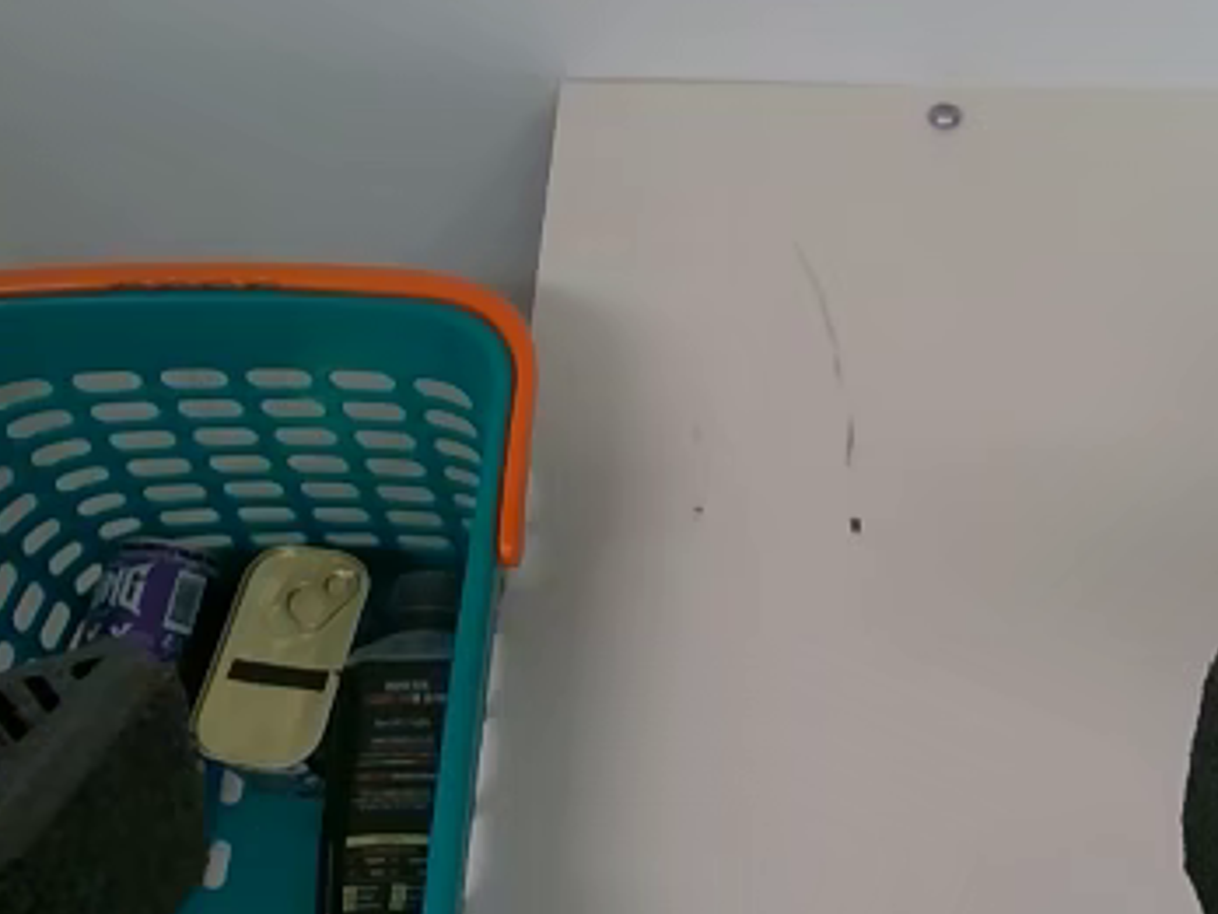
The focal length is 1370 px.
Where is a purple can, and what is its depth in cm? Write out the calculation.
Position in the image: (148, 597)
Edges: (100, 586), (199, 619)
Span in the image = √((199 - 100)² + (619 - 586)²) = 104 px
Physical span ≈ 4.4 cm
Depth = focal length · physical span / span in the image = 1370 · 4.4 / 104 = 58.0 cm
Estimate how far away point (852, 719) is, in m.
0.472
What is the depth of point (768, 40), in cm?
58.8
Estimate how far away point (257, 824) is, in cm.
59.6
